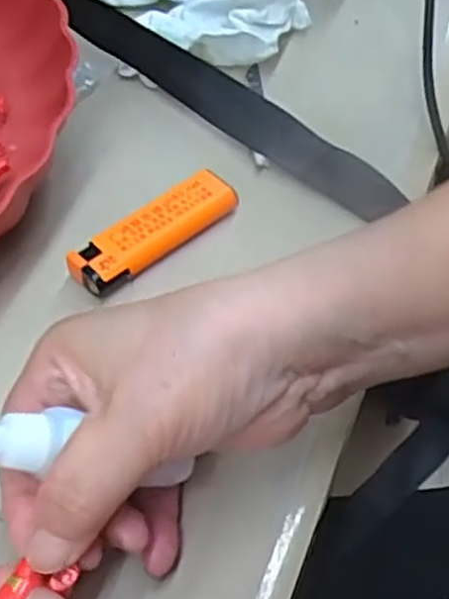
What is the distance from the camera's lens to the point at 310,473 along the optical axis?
29.3 centimetres

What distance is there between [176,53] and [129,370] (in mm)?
219

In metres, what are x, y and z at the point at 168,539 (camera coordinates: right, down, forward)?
(-0.019, 0.081, 0.259)

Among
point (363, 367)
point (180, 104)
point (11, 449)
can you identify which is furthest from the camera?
point (180, 104)

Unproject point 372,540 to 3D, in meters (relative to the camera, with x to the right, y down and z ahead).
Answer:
(0.075, 0.122, 0.393)

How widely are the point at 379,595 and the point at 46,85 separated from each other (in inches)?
11.62

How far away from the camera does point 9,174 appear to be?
14.03 inches

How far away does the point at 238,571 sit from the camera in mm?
273

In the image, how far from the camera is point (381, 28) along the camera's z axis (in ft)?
1.512

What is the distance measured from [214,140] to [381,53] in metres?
0.126

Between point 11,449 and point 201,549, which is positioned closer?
point 11,449

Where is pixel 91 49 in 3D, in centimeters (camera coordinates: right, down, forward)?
(-7.2, -13.6, 41.5)

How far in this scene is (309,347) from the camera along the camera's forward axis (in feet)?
0.785

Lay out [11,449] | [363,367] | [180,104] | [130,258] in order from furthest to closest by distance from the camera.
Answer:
1. [180,104]
2. [130,258]
3. [363,367]
4. [11,449]

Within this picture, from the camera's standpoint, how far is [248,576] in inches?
10.76

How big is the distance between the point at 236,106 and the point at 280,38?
6.4 centimetres

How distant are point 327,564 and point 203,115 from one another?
23.2 cm

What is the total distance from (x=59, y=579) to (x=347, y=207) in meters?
0.213

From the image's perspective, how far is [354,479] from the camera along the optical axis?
42.6 cm

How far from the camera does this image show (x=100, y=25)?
402mm

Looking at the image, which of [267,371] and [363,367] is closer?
[267,371]

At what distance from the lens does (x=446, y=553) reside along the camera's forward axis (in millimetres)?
390

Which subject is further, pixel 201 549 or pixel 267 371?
pixel 201 549
